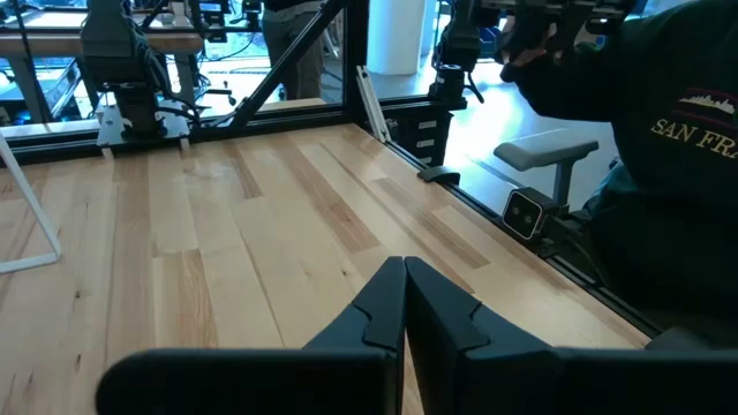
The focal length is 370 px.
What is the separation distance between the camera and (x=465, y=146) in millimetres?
2910

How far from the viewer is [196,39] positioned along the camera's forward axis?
5.783 feet

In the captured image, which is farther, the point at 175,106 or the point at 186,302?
the point at 175,106

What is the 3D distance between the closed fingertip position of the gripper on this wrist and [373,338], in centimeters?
4.9

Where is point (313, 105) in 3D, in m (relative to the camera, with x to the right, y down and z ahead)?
(-0.122, -0.221, 0.777)

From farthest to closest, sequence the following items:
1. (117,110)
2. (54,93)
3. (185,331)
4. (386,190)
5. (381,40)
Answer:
(381,40)
(54,93)
(117,110)
(386,190)
(185,331)

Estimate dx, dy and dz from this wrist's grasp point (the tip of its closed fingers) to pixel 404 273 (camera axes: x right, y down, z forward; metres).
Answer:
(-0.002, -0.004, -0.019)

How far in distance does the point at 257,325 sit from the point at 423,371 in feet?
0.85

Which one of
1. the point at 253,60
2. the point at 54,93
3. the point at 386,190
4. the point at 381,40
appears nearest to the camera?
the point at 386,190

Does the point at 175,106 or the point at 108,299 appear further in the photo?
the point at 175,106

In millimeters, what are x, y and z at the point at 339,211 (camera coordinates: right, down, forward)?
(-40, 0, 469)

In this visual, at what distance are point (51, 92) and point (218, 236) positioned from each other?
2234mm

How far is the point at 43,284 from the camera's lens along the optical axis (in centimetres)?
33.9

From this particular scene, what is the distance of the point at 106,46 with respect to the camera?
0.51 m

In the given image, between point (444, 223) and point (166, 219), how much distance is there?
0.33 m

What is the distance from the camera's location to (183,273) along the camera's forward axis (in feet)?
1.18

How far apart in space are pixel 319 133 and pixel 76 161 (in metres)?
0.38

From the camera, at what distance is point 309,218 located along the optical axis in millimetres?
451

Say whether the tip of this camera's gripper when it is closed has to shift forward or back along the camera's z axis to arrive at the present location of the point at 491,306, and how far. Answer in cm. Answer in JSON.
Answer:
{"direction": "forward", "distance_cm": 23.2}

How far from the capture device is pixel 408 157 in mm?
621

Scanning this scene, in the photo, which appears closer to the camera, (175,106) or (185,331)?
(185,331)

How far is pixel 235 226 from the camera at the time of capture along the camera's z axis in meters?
0.43

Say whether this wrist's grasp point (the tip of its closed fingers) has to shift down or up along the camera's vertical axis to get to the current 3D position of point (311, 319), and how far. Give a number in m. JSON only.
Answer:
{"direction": "down", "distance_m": 0.073}

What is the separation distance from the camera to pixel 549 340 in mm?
311

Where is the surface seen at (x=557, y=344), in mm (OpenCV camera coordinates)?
(154, 110, 308)

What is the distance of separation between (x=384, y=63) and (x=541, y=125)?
1.83 m

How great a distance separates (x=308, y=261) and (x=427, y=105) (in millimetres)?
541
